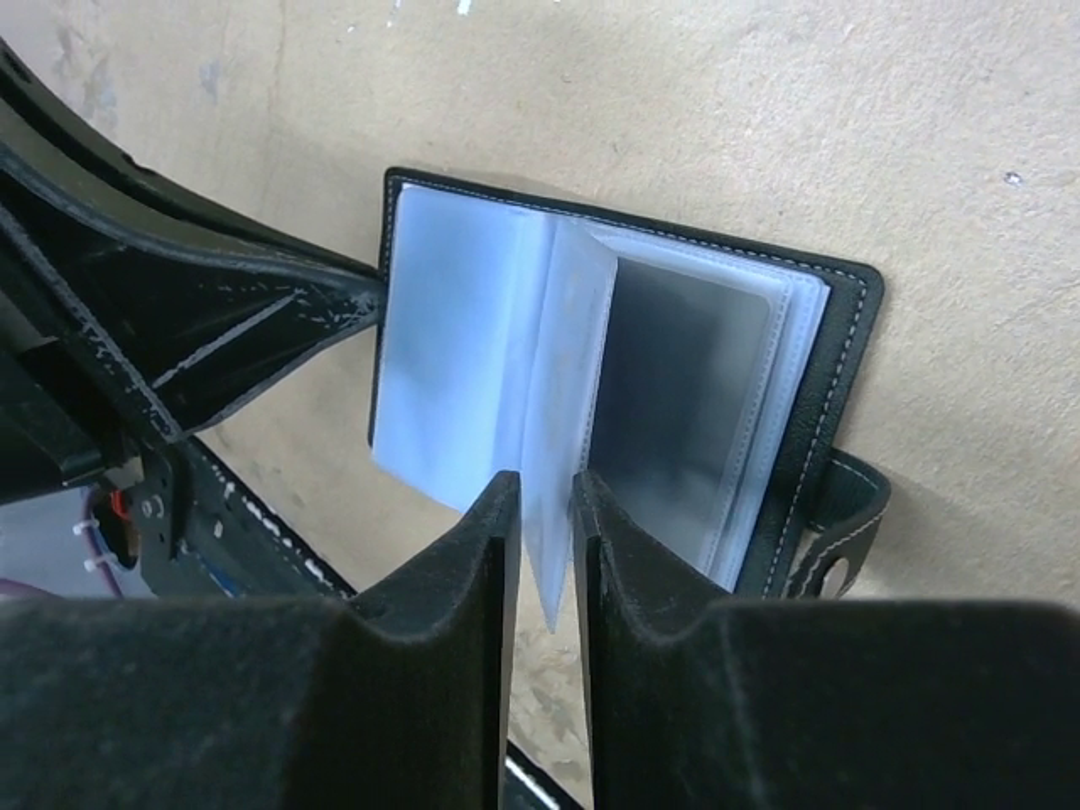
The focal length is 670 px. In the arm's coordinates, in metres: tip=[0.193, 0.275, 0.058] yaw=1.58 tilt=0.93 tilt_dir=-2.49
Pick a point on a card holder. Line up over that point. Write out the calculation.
Card holder: pixel (579, 378)
Spot straight below the gripper: (628, 454)
Gap right in the picture ≈ 0.004 m
Gap up in the picture ≈ 0.023 m
Picture right, in the arm's axes = (cos(yaw), sin(yaw)) = (cos(1.58), sin(1.58)) = (-0.009, 1.000)
Picture up, in the arm's axes = (-sin(yaw), cos(yaw)) = (-1.000, -0.009)
Move = gap right × picture right + gap up × picture up = 0.004 × (-0.009, 1.000) + 0.023 × (-1.000, -0.009) = (-0.023, 0.004) m
New position = tip + move = (0.193, 0.275) + (-0.023, 0.004) = (0.170, 0.279) m
Length of the move = √((-0.023)² + 0.004²) = 0.023 m
Already lined up (within 0.02 m)? 0.023 ≥ 0.02, so no
